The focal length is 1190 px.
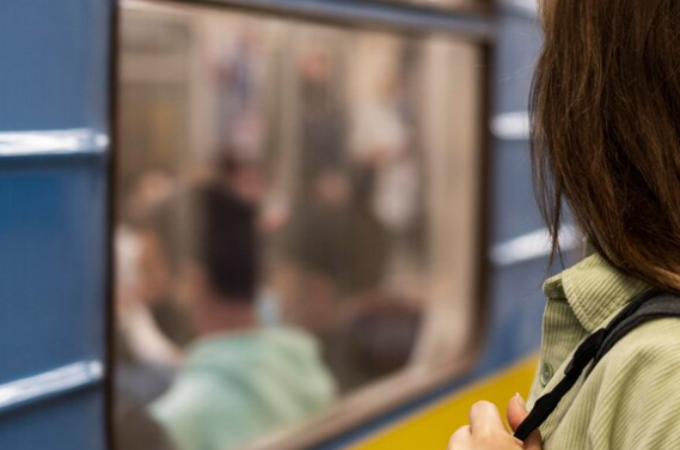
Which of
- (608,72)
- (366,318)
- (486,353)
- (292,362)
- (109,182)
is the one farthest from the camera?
(366,318)

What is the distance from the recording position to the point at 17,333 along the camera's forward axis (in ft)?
5.21

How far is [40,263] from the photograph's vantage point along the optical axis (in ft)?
5.33

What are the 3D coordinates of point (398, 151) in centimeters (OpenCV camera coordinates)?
(24, -31, 495)

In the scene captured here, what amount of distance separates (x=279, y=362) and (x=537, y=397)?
2.47 metres

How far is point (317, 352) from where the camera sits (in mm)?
3893

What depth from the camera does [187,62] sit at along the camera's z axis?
4.82 metres

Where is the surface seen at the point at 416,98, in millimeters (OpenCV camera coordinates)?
(234, -385, 3626)

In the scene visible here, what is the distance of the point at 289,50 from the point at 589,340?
4216 mm

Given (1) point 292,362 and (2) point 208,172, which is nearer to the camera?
(1) point 292,362

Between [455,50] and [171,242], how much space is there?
221 centimetres

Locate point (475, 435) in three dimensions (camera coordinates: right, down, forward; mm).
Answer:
(130, 202, 1161)

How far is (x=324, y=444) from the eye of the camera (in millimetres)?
2336

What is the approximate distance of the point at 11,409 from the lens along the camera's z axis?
1.58m

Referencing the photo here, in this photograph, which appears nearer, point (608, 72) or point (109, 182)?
point (608, 72)

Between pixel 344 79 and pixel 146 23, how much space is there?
1004 millimetres

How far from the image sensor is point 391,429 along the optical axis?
2584 mm

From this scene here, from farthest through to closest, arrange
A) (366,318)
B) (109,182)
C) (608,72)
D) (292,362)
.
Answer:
1. (366,318)
2. (292,362)
3. (109,182)
4. (608,72)

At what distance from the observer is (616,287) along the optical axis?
1.10m

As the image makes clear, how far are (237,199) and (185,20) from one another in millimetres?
746

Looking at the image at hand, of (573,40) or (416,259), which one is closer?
(573,40)

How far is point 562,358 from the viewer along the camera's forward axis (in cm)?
115

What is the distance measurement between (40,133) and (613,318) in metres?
0.87
